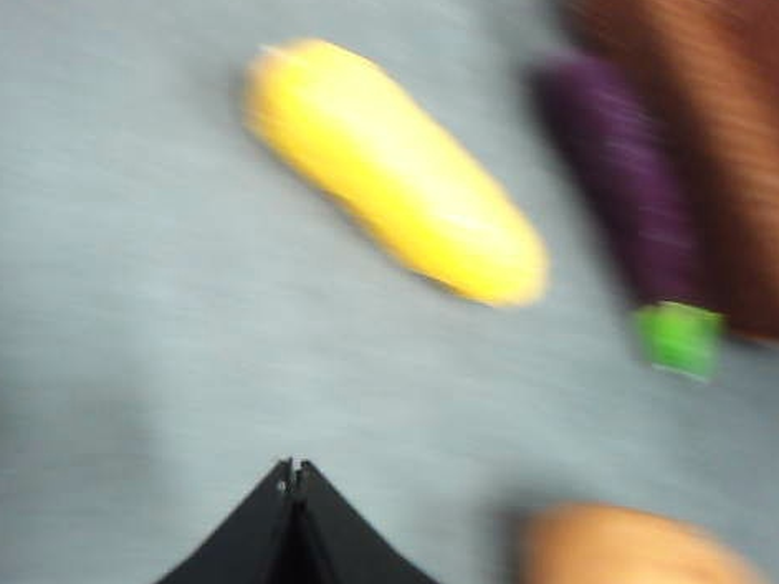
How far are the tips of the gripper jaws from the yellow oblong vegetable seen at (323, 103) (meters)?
0.186 meters.
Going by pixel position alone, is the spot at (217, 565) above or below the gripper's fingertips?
Below.
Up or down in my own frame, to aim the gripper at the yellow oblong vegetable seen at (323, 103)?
Up.
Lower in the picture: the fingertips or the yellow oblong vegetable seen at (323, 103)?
The fingertips.
